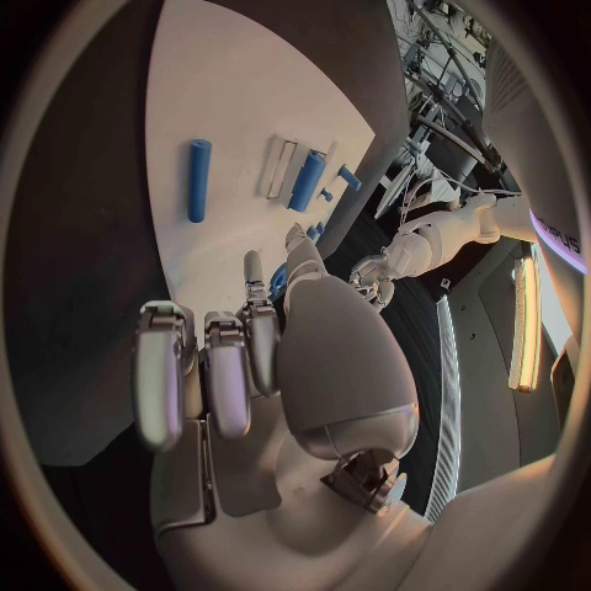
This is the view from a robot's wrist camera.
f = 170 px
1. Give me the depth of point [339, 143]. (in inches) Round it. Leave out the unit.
8
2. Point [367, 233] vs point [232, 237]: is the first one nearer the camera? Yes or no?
No.
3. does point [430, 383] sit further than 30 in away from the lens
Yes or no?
Yes.
